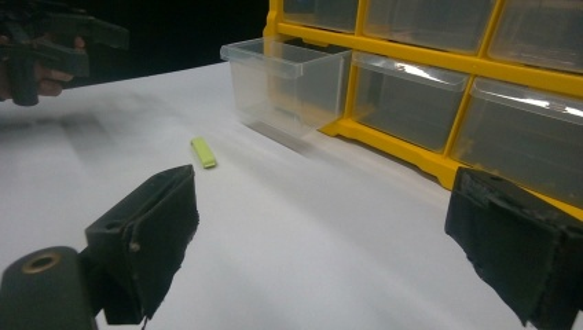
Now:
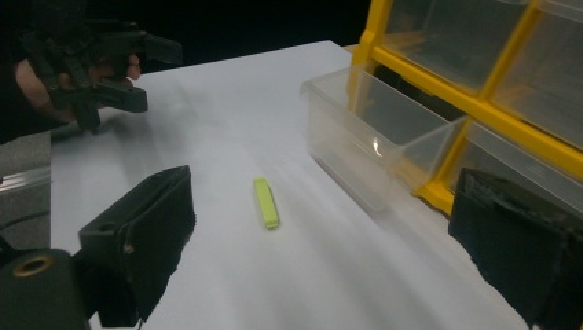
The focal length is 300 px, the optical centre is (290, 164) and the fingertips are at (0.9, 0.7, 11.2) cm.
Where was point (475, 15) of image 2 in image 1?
out of view
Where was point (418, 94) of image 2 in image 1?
[317, 47]
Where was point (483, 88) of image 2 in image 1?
[355, 26]
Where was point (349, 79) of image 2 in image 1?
[264, 47]
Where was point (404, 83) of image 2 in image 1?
[306, 44]
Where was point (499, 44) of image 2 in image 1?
out of view
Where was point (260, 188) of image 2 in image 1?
[197, 143]
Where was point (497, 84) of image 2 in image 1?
[363, 21]
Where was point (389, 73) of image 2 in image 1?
[294, 41]
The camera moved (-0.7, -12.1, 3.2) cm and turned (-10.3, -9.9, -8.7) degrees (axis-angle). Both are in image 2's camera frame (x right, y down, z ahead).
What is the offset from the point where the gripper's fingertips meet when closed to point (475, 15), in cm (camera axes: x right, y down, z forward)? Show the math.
Same point in image 1: out of view, so can't triangulate
Depth by eye ~ 21.8 cm
Right of the camera = (x - centre x) * depth / focal length = (475 - 290) * 21.8 / 300 = 13.4 cm
Down from the camera = (y - centre y) * depth / focal length = (15 - 164) * 21.8 / 300 = -10.8 cm
Offset = (right, down, depth) - fingertips = (13.4, -10.8, 21.8) - (0.9, 0.7, 11.2) = (12.5, -11.5, 10.6) cm
Between the fingers? no
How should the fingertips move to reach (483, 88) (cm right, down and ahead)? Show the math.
Same point in image 1: (355, 26)
Lens distortion: small
With the camera's turn undone = (355, 26) rotated by (10.3, 9.9, 8.7) degrees = (452, -40)
Parallax in y = -40 - 88 = -128 px
Pixels from centre = -40 - 164 = -204 px
Depth = (focal length * move down - pixels from centre * move ahead) / parallax = (300 * (-12.1) - (-204) * 3.2) / (-128) = (-3630 - (-652.8)) / (-128) = -2977.2 / (-128) = 23.3 cm
Right of the camera = (x - centre x) * depth / focal length = (483 - 290) * 23.3 / 300 = 15.0 cm
Down from the camera = (y - centre y) * depth / focal length = (88 - 164) * 23.3 / 300 = -5.9 cm
Offset = (right, down, depth) - fingertips = (15.0, -5.9, 23.3) - (0.9, 0.7, 11.2) = (14.1, -6.6, 12.1) cm
Between the fingers? no
